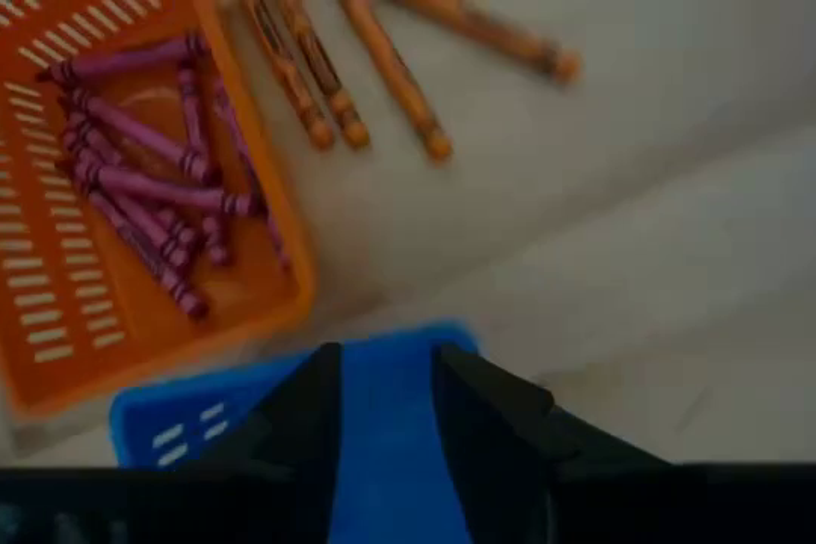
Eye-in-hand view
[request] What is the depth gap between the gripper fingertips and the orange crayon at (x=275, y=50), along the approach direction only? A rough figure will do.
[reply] Approximately 11 centimetres
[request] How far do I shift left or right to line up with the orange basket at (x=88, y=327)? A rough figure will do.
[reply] Left 11 centimetres
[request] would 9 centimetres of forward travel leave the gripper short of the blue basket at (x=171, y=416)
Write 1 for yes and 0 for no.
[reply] 0
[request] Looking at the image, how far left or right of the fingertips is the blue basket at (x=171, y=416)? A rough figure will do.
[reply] Left 7 centimetres
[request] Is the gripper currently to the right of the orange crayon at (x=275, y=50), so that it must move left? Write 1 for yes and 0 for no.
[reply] 1
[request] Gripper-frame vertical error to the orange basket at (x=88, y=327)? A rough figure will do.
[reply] Down 3 centimetres
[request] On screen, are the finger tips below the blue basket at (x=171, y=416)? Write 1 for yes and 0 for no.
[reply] 0
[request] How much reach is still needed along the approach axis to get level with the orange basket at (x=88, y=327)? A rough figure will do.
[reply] Approximately 8 centimetres
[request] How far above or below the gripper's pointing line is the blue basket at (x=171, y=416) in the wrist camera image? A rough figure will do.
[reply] Down 4 centimetres
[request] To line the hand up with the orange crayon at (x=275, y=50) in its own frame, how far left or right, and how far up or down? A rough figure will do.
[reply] Left 4 centimetres; up 7 centimetres
